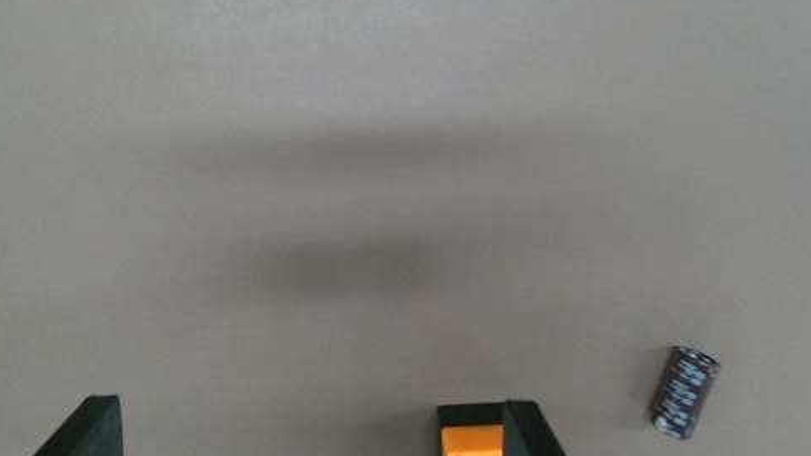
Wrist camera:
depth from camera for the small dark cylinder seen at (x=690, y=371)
The camera is 18.5 inches from the small dark cylinder seen at (x=690, y=371).

